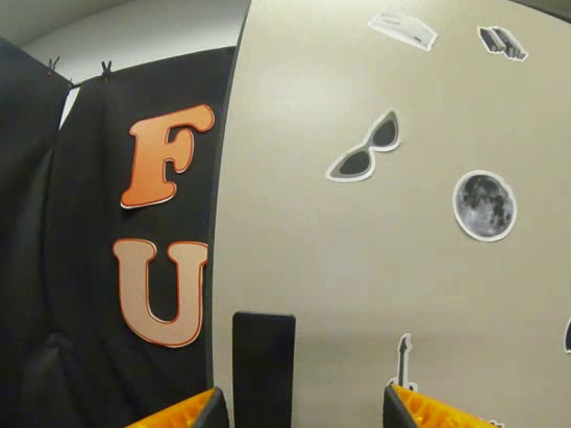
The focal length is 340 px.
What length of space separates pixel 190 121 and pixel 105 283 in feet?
1.955

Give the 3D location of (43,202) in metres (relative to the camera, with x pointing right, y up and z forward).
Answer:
(-0.766, 0.067, 0.886)

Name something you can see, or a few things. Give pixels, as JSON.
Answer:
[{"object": "shoe cabinet door", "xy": [426, 279]}, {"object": "black vertical handle", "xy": [264, 404]}]

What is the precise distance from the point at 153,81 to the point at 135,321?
0.877m

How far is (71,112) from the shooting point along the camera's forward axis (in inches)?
39.59

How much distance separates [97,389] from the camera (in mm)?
795

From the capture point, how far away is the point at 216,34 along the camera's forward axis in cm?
111.2

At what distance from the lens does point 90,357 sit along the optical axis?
821mm

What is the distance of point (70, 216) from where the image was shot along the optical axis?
924mm

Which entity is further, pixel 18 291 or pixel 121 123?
pixel 121 123

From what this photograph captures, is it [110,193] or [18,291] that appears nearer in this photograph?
[18,291]

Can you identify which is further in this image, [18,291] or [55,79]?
[55,79]

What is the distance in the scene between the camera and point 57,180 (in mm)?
933

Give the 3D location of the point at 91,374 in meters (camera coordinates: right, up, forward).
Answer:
(-0.606, -0.531, 0.805)

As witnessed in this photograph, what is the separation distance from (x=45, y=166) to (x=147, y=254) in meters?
0.516

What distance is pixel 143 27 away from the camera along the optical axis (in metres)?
1.201

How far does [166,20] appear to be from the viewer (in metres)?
1.190

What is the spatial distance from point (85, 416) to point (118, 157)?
3.075 feet
